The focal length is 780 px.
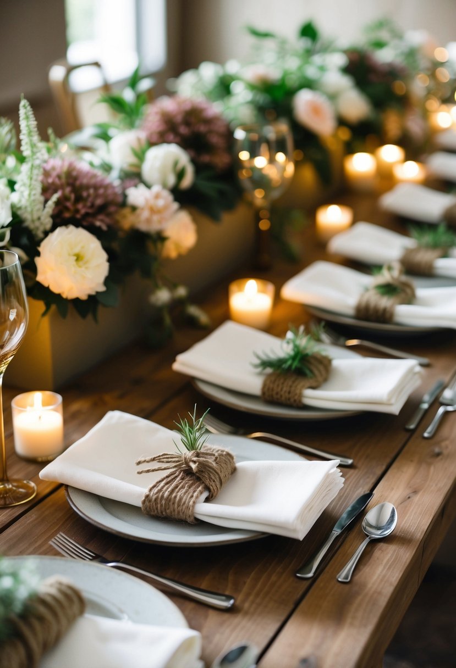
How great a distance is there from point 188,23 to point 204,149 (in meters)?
3.54

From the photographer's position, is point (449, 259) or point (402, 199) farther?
point (402, 199)

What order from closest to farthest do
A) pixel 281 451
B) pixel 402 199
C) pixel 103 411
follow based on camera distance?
pixel 281 451 < pixel 103 411 < pixel 402 199

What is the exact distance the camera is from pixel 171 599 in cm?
85

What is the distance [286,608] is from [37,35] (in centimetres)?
338

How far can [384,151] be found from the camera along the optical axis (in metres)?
2.63

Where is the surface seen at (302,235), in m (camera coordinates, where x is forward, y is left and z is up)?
(2.15, -0.21, 0.27)

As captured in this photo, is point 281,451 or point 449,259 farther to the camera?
point 449,259

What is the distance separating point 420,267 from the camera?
1.79 metres

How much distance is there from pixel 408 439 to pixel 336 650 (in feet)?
1.62

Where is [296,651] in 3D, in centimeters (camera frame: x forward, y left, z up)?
(78, -7, -32)

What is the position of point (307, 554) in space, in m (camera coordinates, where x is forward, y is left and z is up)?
(0.94, -0.10, -0.27)

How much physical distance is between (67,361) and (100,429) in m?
0.35

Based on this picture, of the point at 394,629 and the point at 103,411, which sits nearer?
the point at 394,629

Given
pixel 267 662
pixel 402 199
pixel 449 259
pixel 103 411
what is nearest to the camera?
pixel 267 662

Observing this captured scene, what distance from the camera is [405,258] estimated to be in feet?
5.91

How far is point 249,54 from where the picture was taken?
4684 mm

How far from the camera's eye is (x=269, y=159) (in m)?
1.74

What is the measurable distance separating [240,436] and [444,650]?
0.92 meters

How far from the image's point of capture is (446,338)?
158 cm

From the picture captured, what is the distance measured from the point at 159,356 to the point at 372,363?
0.43 metres

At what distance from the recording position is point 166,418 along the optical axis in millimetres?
1271

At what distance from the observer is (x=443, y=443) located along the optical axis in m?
1.21
